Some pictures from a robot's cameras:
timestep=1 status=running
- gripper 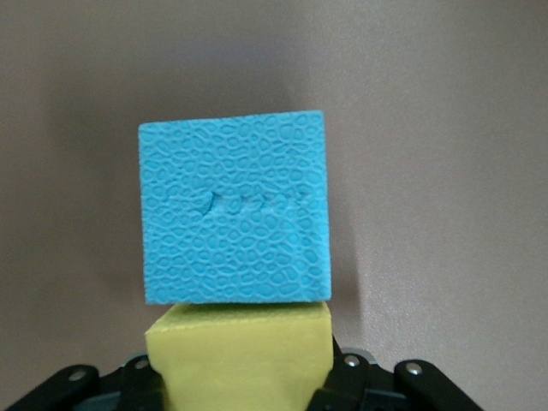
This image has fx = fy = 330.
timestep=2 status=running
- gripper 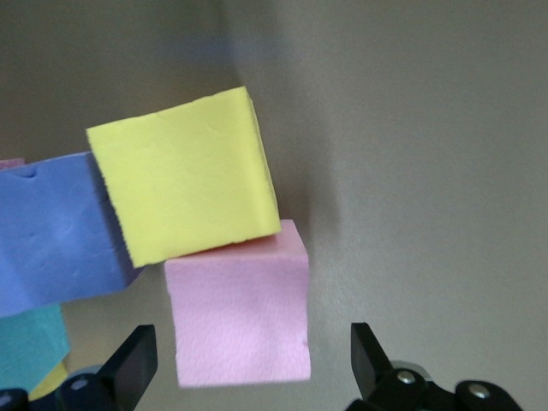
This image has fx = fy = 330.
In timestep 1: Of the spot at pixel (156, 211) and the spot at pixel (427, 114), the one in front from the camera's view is the spot at pixel (156, 211).
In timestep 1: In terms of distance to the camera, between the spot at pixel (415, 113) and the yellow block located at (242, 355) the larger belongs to the spot at pixel (415, 113).
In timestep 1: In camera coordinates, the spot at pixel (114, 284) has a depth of 6.6 inches.
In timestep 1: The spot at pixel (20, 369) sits 6.7 inches from the camera.
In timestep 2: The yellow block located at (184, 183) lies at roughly 5.2 inches from the camera.
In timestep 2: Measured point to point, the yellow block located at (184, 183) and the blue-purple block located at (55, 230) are 2.1 inches apart.
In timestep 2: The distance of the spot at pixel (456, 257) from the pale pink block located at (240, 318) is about 5.8 inches.
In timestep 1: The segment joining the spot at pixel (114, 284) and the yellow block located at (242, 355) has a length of 3.9 inches.
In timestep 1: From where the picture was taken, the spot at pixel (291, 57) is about 6.4 inches away.
